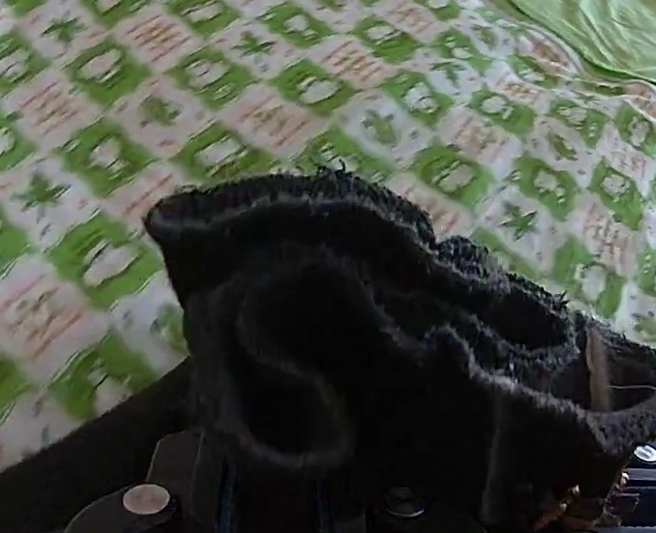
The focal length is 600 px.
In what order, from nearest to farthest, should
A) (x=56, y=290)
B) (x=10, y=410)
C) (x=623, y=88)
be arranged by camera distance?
(x=10, y=410) → (x=56, y=290) → (x=623, y=88)

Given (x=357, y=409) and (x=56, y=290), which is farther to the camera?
(x=56, y=290)

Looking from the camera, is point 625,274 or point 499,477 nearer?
point 499,477

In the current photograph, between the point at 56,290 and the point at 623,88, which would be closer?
the point at 56,290

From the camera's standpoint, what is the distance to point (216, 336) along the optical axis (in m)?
0.077

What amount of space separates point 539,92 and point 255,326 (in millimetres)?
384

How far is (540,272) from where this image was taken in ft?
0.985

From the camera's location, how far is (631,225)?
0.343m

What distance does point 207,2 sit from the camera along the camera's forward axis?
359 millimetres

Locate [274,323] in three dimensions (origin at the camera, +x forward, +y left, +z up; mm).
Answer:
(79, 7, -8)

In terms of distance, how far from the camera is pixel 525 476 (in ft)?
0.268

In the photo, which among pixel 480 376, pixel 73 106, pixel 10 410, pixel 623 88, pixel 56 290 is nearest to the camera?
pixel 480 376

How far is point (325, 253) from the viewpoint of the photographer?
7.9 cm

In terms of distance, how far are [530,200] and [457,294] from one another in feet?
0.858

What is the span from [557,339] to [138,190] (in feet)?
0.758

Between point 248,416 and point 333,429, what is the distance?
0.037 ft

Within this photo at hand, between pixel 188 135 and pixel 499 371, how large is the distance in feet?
0.832

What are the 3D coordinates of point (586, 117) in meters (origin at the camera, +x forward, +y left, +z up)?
(0.379, -0.182, 0.100)

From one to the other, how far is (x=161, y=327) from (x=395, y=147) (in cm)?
16.6

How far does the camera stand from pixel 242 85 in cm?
32.8

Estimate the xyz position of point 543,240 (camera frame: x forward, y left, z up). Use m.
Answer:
(0.312, -0.118, 0.013)

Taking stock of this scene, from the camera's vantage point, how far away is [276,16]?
0.372 m

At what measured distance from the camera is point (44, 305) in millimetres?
228
